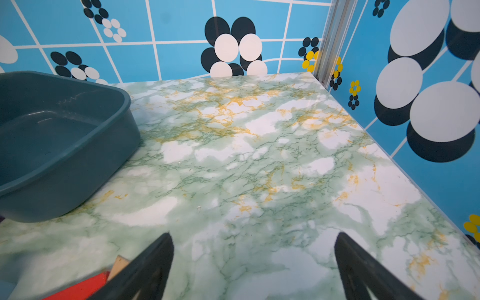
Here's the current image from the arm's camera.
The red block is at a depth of 12.7 centimeters.
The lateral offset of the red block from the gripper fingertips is 12.6 centimeters to the left.
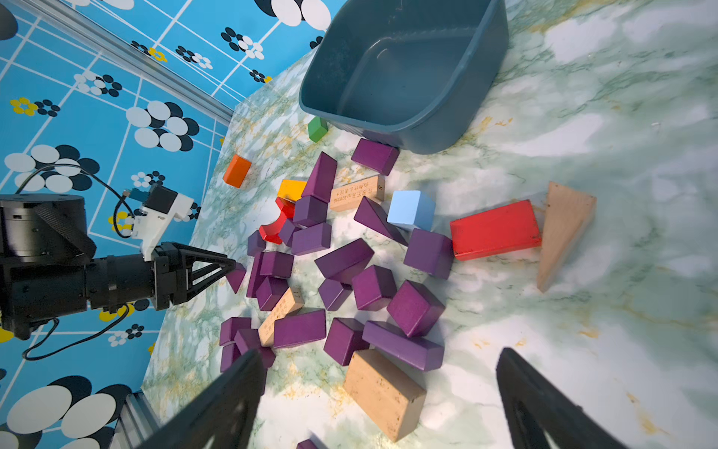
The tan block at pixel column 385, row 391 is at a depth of 18.5 centimeters.
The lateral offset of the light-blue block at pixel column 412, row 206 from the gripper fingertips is 3.3 centimeters to the right.
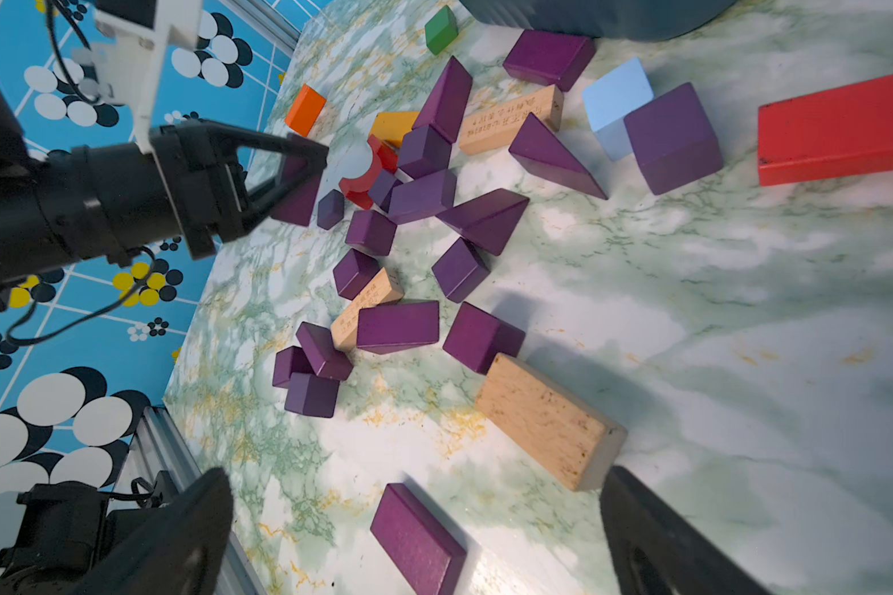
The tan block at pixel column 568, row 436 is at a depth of 16.0 centimeters.
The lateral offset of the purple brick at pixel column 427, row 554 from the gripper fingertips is 1.0 centimeters to the right.
